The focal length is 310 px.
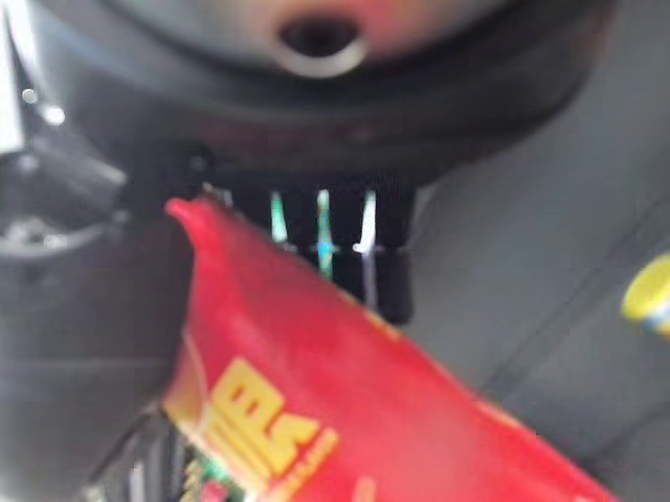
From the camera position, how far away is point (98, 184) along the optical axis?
64 millimetres

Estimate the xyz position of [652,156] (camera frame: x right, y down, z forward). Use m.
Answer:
(0.395, -0.131, 0.386)

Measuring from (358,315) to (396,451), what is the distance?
3.5cm

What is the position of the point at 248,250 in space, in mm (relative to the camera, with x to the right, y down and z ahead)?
(-23, -3, 86)

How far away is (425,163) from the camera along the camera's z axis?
6.5 centimetres

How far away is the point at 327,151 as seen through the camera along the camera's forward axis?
6.0 cm

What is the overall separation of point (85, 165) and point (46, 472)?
66 millimetres

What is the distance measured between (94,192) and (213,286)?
1.22 inches

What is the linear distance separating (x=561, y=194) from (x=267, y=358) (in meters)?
0.512

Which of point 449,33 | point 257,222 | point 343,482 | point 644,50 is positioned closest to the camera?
point 449,33

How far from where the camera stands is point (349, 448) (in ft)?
0.262

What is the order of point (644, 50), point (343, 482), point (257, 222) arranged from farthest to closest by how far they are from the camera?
point (644, 50) > point (257, 222) > point (343, 482)

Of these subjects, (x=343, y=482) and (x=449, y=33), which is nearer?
(x=449, y=33)

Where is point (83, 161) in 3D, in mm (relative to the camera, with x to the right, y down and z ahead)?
(-50, -20, 62)

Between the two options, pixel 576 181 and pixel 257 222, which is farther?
pixel 576 181

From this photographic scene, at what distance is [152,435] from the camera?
0.306 feet

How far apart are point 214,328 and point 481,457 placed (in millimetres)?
77

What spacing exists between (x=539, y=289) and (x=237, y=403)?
1.766 ft

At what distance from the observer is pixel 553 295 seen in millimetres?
485

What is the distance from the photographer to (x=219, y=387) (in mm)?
80

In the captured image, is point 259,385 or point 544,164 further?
point 544,164

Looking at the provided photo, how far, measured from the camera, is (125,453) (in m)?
0.082

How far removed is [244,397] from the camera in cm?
7.9
